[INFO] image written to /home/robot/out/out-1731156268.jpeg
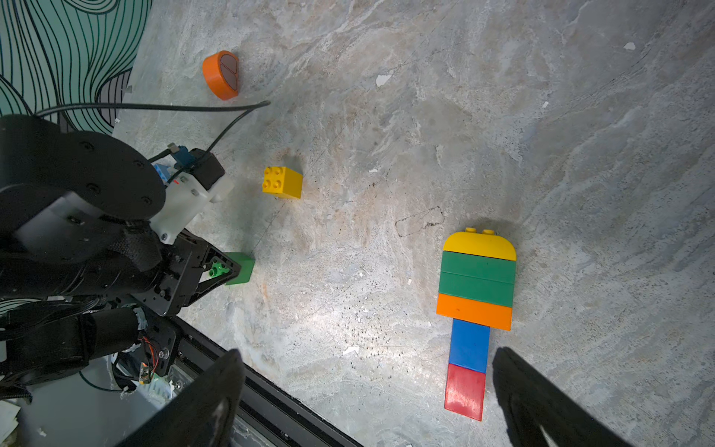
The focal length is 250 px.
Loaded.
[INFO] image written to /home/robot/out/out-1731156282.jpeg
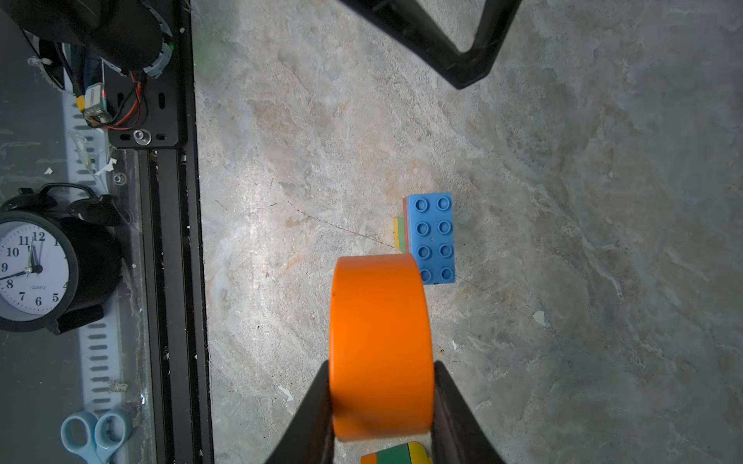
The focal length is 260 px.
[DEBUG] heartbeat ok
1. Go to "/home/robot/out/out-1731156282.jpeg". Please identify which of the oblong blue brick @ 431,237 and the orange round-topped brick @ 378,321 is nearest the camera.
It's the orange round-topped brick.
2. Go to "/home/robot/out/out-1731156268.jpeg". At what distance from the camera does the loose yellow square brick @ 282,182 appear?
Approximately 319 millimetres.
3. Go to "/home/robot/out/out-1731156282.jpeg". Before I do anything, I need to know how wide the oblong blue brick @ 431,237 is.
Something like 35 millimetres.
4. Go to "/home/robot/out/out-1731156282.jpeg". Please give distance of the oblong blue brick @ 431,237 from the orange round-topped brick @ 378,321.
I get 119 millimetres.
